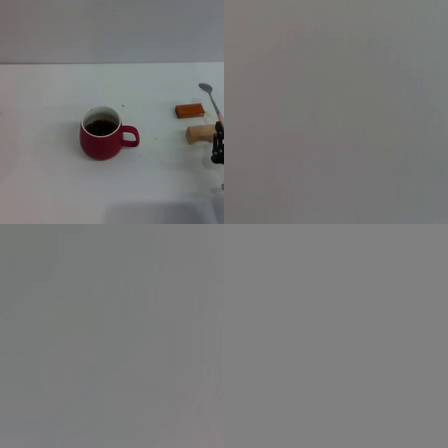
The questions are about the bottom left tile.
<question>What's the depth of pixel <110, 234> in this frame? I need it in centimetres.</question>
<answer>44.3 centimetres.</answer>
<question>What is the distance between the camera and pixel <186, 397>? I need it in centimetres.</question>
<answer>46.0 centimetres.</answer>
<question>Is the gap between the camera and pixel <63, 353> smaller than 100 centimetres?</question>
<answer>Yes.</answer>
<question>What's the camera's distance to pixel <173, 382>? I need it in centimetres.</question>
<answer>45.9 centimetres.</answer>
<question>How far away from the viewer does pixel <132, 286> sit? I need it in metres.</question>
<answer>0.448 metres.</answer>
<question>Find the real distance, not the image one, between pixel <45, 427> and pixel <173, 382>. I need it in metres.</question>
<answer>0.106 metres.</answer>
